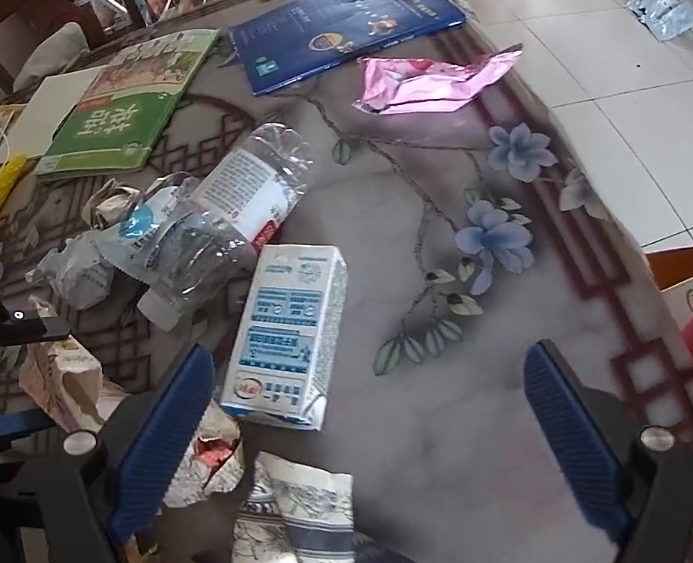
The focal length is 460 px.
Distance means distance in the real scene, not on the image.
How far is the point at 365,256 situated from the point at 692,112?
1622 mm

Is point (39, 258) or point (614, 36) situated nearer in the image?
point (39, 258)

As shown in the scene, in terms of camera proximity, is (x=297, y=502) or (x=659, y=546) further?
(x=297, y=502)

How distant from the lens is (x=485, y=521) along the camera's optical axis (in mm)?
225

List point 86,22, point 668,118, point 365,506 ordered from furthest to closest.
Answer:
point 668,118
point 86,22
point 365,506

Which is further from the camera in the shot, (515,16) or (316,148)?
(515,16)

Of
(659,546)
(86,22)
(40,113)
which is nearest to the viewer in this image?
(659,546)

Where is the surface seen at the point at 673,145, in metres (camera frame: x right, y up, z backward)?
(1.069, 0.414, -1.182)

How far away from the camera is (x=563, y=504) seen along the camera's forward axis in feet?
0.712

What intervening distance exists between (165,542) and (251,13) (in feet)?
2.051

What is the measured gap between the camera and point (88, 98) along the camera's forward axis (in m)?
0.516

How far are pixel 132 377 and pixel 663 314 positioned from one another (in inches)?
14.76

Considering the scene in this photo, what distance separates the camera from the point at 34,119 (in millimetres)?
540

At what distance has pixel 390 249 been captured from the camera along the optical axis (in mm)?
324

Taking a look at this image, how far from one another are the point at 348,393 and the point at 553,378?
19.3cm

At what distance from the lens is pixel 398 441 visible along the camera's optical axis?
259 millimetres

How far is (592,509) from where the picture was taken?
0.072 meters

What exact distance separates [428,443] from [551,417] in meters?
0.169

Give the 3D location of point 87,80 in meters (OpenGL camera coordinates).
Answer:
(-0.389, 0.282, -0.556)

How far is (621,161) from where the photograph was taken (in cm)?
119.6

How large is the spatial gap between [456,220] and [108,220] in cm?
25.8

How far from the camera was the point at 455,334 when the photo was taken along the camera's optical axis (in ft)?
0.930

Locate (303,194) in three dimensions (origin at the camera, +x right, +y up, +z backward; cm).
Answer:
(-3.5, 6.9, -36.6)
